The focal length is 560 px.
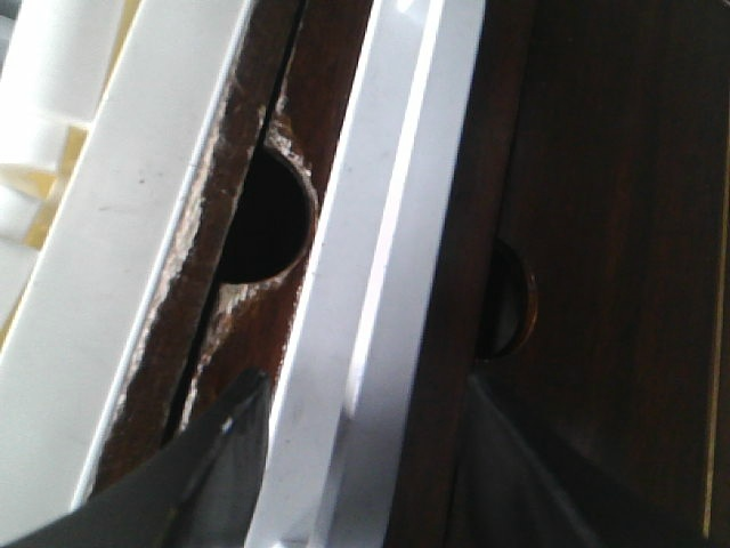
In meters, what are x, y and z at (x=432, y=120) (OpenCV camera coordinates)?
(0.017, -0.034, 0.145)

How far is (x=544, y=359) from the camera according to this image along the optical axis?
18.1cm

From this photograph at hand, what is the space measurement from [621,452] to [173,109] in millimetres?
174

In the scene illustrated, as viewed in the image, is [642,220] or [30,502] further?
[642,220]

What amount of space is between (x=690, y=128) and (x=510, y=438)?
0.620 feet

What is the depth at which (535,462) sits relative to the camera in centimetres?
8.1

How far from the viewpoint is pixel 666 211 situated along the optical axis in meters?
0.211

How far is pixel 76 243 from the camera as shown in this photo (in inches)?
5.51

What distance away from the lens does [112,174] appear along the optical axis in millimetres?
145

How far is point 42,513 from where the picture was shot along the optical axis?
127 mm

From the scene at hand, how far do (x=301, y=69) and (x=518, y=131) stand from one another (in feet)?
0.261

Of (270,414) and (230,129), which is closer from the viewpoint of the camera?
(270,414)

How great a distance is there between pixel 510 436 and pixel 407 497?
0.080 meters

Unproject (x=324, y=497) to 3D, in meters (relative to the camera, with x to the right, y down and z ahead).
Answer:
(-0.009, 0.053, 0.123)

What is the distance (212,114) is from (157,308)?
0.055 m

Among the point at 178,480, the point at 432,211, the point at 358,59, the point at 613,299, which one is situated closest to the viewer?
the point at 178,480

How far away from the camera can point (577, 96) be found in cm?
20.7

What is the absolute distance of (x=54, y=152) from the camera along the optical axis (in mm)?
147

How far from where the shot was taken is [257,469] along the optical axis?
104 millimetres

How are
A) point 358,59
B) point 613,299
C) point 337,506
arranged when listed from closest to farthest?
point 337,506 < point 358,59 < point 613,299

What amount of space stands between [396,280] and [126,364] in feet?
0.227

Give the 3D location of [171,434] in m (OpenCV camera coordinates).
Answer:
(-0.046, 0.044, 0.136)

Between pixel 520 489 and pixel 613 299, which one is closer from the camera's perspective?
pixel 520 489
